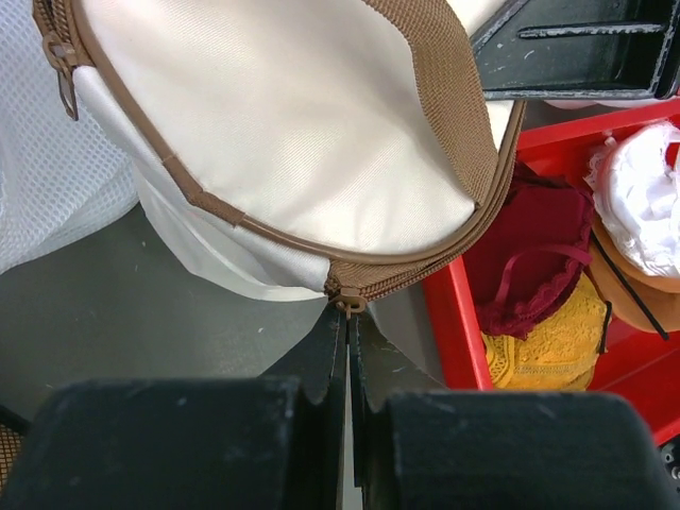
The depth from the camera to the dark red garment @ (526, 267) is 12.4 inches.
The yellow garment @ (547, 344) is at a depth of 13.9 inches.
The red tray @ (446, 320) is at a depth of 13.1 inches.
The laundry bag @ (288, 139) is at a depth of 5.0 inches.
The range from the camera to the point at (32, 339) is 10.9 inches.
